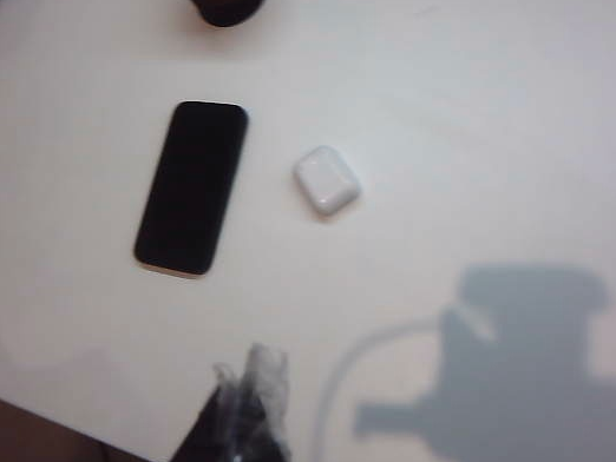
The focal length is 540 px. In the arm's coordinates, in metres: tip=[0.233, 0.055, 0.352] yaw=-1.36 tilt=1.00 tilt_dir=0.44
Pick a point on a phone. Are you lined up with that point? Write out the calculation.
Phone: pixel (182, 220)
Where the gripper would land, going straight down: (433, 410)
Error right in the picture ≈ -0.207 m
Error up in the picture ≈ 0.155 m
Picture right, in the arm's axes = (cos(yaw), sin(yaw)) = (cos(-1.36), sin(-1.36)) = (0.209, -0.978)
Picture up, in the arm's axes = (-sin(yaw), cos(yaw)) = (0.978, 0.209)
Move = error right · picture right + error up · picture up = -0.207 · (0.209, -0.978) + 0.155 · (0.978, 0.209) = (0.108, 0.235) m
Goal = tip + move = (0.233, 0.055) + (0.108, 0.235) = (0.341, 0.290) m
Distance to move = √(0.108² + 0.235²) = 0.259 m
Lined up (within 0.02 m)? 0.259 ≥ 0.02, so no
